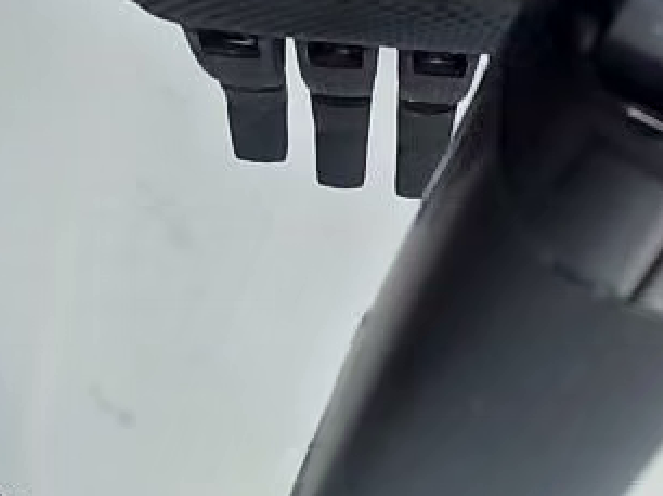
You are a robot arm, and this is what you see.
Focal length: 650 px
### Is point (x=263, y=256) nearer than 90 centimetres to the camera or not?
Yes

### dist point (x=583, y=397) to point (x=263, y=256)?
About 32.7 centimetres apart.

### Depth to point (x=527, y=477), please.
6.2 centimetres, roughly.

